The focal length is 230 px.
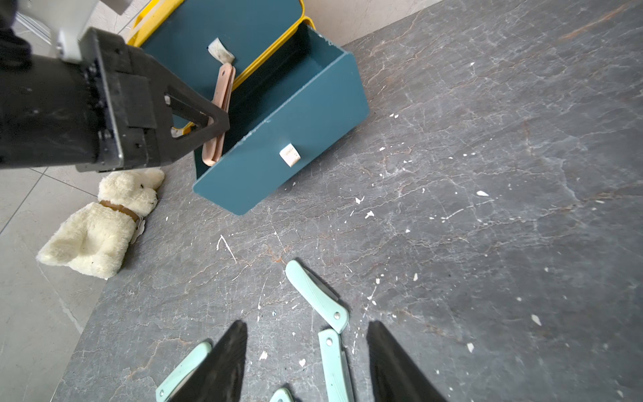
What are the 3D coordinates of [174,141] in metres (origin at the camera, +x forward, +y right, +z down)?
(0.159, -0.095, -0.039)

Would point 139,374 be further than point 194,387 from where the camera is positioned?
Yes

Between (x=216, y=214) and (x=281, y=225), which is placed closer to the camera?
(x=281, y=225)

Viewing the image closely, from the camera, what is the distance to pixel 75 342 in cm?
51.1

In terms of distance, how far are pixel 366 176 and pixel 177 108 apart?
0.219 meters

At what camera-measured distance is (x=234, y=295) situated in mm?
320

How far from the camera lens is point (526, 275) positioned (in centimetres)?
18.8

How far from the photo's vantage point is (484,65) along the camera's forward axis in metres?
0.285

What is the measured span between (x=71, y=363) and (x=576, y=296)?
752 mm

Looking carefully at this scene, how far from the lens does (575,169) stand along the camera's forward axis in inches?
7.91

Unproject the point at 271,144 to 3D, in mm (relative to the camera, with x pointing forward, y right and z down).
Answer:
(230, -39, -55)

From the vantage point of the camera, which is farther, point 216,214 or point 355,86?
point 216,214

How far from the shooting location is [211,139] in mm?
212

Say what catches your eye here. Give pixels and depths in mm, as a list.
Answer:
- open drawer [313,114]: 231 mm

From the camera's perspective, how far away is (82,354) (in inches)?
17.10

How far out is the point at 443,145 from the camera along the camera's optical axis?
0.267 metres

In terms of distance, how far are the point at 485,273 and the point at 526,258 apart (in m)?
0.033

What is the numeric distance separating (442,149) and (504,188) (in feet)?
0.237
